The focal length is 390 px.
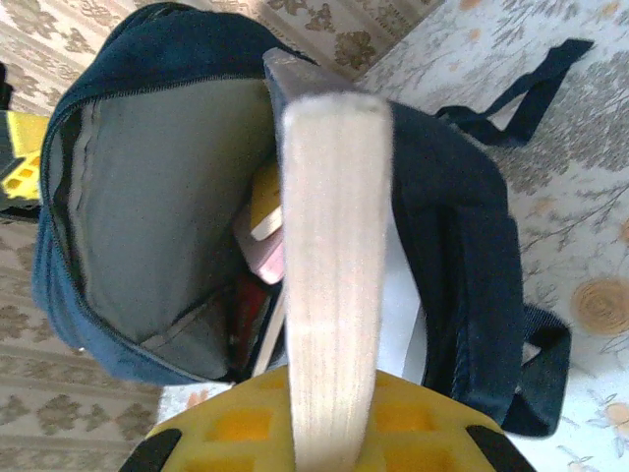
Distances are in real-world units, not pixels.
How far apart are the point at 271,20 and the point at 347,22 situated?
0.377ft

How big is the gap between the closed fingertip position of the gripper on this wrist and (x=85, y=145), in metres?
0.171

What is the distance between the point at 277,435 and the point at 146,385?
0.882 m

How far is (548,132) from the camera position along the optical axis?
0.327 meters

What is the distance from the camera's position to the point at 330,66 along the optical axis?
2.099 feet

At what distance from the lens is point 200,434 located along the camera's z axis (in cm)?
6.1

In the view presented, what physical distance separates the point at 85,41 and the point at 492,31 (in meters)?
0.603

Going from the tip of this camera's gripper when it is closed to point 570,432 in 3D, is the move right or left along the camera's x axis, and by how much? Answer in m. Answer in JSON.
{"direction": "right", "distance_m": 0.160}

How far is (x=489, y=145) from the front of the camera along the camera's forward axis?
1.193 feet

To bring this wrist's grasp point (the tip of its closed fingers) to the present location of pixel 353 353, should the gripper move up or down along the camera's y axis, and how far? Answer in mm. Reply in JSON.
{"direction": "up", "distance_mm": 21}

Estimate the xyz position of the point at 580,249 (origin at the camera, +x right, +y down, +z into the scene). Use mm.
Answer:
(191, 10, 275)

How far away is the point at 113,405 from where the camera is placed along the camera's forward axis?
2.488 feet

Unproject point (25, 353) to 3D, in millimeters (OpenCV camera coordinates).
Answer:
(-540, 217, 700)

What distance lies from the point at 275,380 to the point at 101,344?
0.186m

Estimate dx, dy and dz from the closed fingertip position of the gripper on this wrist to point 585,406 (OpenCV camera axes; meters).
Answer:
(0.168, 0.072, 0.147)

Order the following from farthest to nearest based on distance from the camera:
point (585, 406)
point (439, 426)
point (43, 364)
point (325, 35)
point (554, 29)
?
point (43, 364), point (325, 35), point (554, 29), point (585, 406), point (439, 426)

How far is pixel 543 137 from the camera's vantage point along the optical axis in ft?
1.081

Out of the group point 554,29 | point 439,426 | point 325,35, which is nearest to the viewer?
point 439,426

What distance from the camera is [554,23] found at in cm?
36.3

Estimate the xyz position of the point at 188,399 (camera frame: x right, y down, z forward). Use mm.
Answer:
(-225, 286, 665)

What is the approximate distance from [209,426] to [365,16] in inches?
24.78

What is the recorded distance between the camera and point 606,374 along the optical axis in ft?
0.779

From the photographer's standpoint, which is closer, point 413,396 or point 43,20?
point 413,396

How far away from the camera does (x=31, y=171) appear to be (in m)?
0.260

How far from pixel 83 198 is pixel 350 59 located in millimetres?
541

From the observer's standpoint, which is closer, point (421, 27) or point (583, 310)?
point (583, 310)

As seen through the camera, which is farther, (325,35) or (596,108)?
(325,35)
